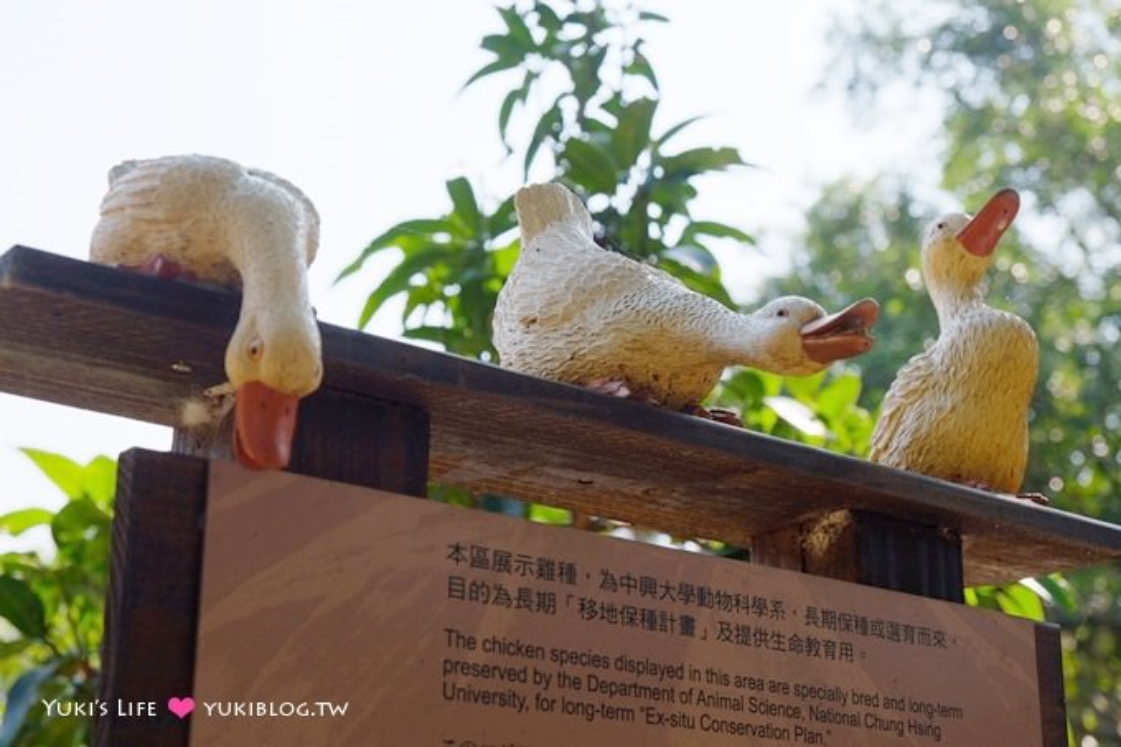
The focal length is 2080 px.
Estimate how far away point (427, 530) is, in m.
1.457
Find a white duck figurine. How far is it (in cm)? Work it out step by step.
Location: (643, 317)
Endpoints: (505, 287), (864, 350)
Span in pixels = sqrt((864 - 505)**2 + (350 - 287)**2) = 364 px
Actual span ~ 29.0 cm
Distance = focal length * actual span / span in pixels = 2080 * 29.0 / 364 = 165.7 cm
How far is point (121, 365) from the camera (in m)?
1.459
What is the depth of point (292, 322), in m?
1.367
